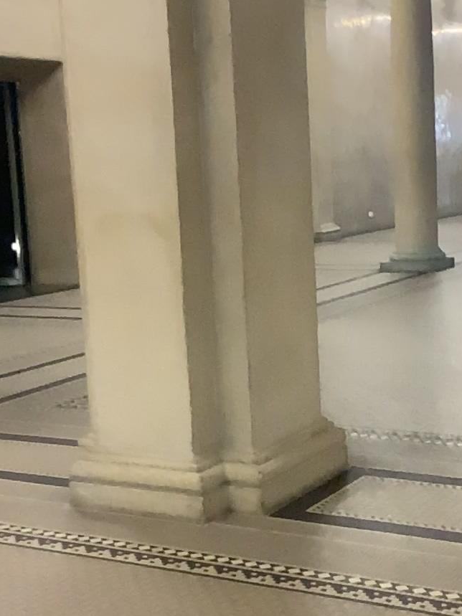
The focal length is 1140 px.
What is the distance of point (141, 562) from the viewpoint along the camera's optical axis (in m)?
4.35

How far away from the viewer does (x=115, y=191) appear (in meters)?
4.93

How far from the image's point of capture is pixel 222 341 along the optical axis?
16.1 feet

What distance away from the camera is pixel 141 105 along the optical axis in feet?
15.8

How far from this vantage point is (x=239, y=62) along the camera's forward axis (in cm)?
489

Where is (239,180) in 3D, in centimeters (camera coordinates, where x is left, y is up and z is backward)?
(-3, 55, -495)

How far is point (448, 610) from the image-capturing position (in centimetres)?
371

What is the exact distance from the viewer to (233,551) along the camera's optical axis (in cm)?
436

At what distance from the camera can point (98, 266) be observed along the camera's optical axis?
5.03 m

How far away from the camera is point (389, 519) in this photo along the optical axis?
461cm
